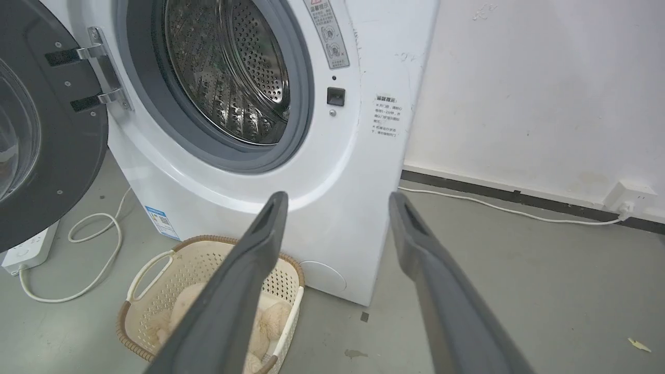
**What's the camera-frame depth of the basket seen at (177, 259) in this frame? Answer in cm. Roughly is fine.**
~53 cm

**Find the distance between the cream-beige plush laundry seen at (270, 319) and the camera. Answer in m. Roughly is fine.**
~0.50 m

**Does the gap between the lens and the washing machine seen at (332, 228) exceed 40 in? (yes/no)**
no

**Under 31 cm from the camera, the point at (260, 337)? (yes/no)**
no

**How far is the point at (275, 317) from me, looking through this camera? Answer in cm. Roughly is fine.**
~51 cm

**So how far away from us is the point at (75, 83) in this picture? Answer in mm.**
~387 mm

